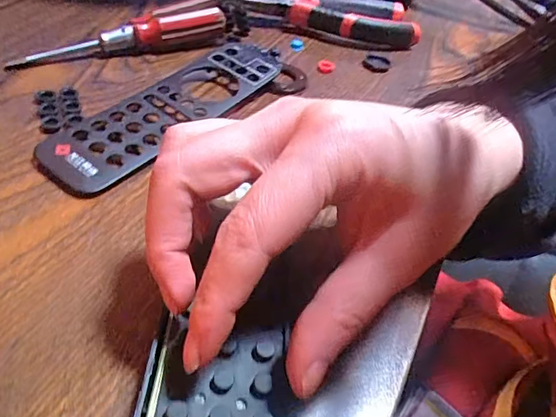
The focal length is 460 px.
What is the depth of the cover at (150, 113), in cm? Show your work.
Edge pixels: (50, 177), (278, 57)
True size ≈ 14.3 cm
Size in pixels = √((278 − 50)² + (177 − 57)²) = 258 px
Distance from the camera = focal length × true size ÷ size in pixels = 460 × 14.3 ÷ 258 = 25.5 cm
